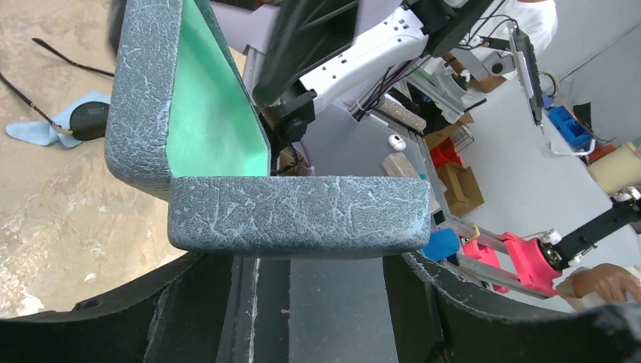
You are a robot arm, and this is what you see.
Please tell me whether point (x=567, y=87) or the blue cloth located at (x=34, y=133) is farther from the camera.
point (x=567, y=87)
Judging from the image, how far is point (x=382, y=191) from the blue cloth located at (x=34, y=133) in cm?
43.5
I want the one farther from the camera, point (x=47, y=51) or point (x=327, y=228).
point (x=47, y=51)
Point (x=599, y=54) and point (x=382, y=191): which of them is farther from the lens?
point (x=599, y=54)
